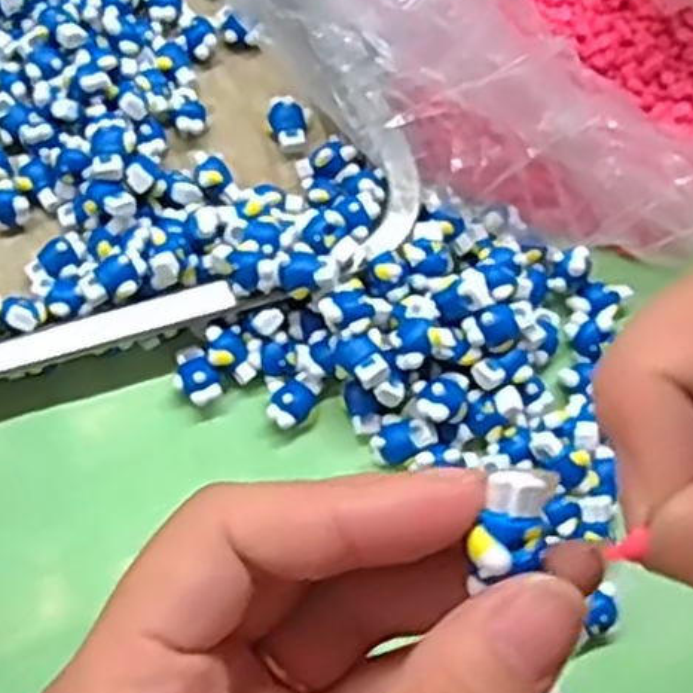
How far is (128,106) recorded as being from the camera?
346mm

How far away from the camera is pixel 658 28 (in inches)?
14.99

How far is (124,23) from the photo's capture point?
359 mm

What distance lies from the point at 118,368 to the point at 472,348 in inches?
4.61

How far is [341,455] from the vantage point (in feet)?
1.06

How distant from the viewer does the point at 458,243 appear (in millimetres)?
342

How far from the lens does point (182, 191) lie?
13.35 inches

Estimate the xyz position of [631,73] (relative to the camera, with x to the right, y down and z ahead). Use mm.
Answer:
(104, -101, 373)

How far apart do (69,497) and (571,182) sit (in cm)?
19.7

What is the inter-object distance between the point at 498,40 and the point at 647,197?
7.2cm

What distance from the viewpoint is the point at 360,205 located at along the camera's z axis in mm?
329

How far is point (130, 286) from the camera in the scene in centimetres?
31.1

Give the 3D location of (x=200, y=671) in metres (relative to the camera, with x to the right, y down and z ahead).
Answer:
(-0.023, 0.051, 0.152)

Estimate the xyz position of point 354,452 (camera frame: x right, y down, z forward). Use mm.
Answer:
(2, 35, 325)

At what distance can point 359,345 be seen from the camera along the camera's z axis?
0.31 metres

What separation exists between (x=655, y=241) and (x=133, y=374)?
0.602ft
